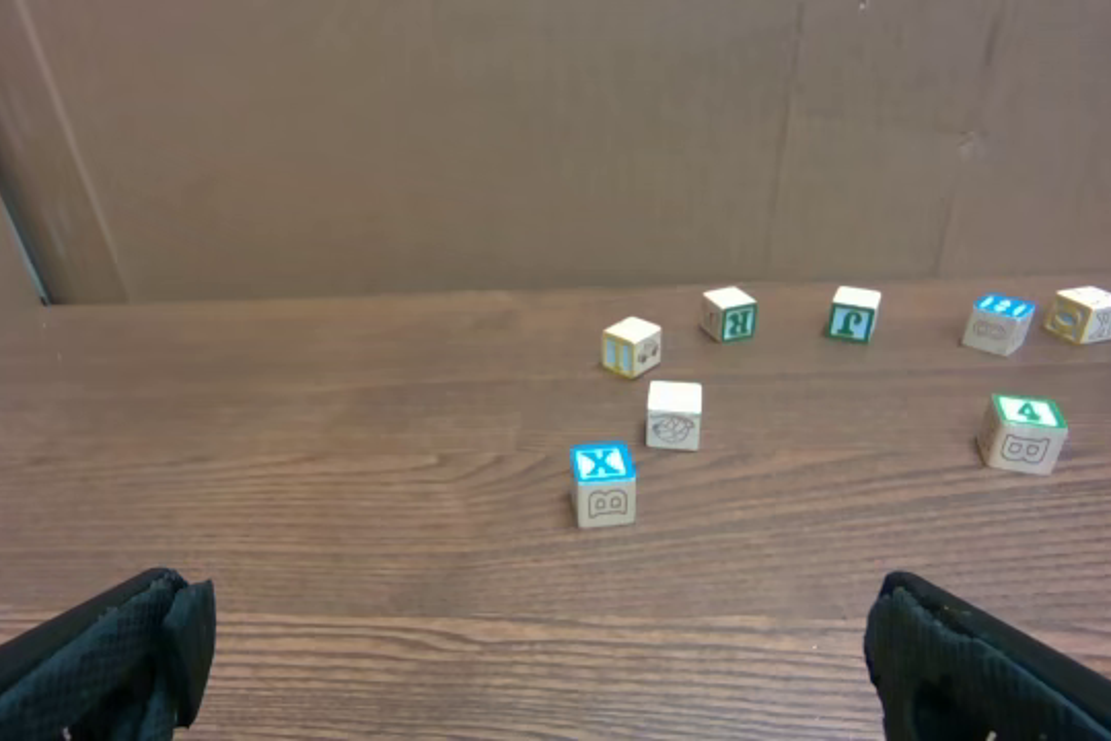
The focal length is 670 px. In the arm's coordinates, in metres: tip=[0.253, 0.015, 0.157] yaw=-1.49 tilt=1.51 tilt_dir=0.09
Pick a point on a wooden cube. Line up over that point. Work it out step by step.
Wooden cube: at (1021, 433)
Where the gripper would land: below the picture
Gap right in the picture ≈ 0.263 m
Gap up in the picture ≈ 0.226 m
Picture right, in the arm's axes = (cos(yaw), sin(yaw)) = (cos(-1.49), sin(-1.49)) = (0.081, -0.997)
Picture up, in the arm's axes = (-sin(yaw), cos(yaw)) = (0.997, 0.081)
Move = gap right × picture right + gap up × picture up = 0.263 × (0.081, -0.997) + 0.226 × (0.997, 0.081) = (0.247, -0.244) m
Target = tip + move = (0.253, 0.015) + (0.247, -0.244) = (0.500, -0.229) m
Distance to move = √(0.247² + (-0.244)²) = 0.347 m
Already lined up (within 0.02 m)? 0.347 ≥ 0.02, so no
